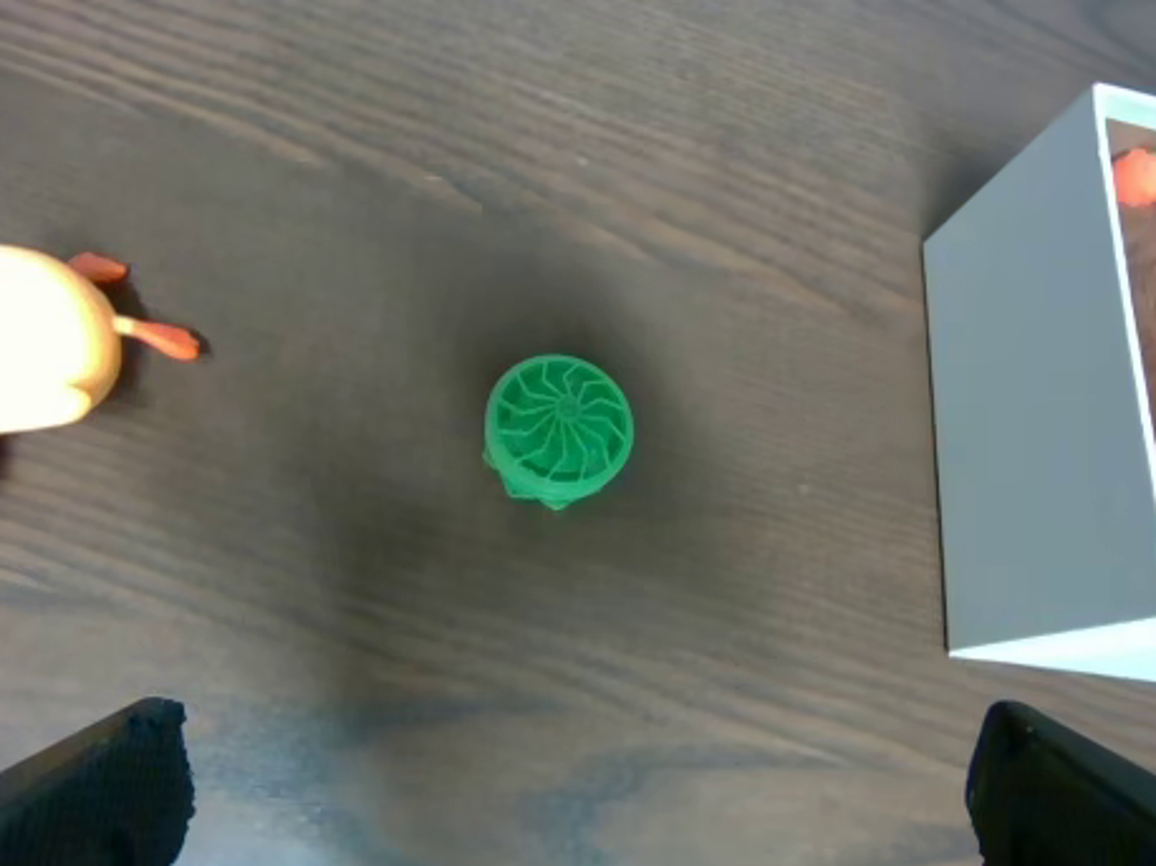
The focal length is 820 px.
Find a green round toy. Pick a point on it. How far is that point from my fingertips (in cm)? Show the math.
Where the fingertips would meet: at (560, 746), depth ~ 9.5 cm
Green round toy: at (559, 430), depth ~ 28.0 cm
Forward = object depth - fingertip depth = 28.0 - 9.5 = 18.5 cm
Right of the fingertips ~ -0.2 cm
Down from the fingertips ~ -4.2 cm
Distance = sqrt(forward**2 + right**2 + down**2) = sqrt(18.5**2 + (-0.2)**2 + (-4.2)**2) = 19.0 cm
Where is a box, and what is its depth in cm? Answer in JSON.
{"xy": [1053, 508], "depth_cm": 26.7}
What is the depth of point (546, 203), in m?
0.34
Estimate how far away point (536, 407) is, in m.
0.28
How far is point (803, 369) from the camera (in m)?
0.34
